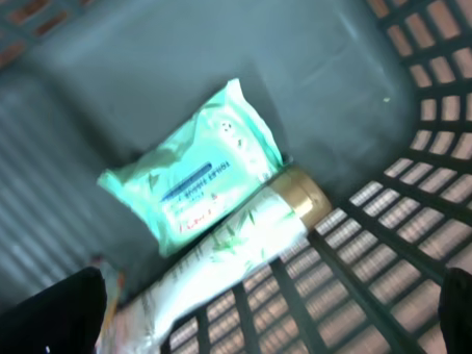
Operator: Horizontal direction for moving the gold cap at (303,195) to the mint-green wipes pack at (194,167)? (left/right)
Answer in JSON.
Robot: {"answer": "left"}
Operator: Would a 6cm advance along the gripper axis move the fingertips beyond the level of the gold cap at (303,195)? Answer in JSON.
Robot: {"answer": false}
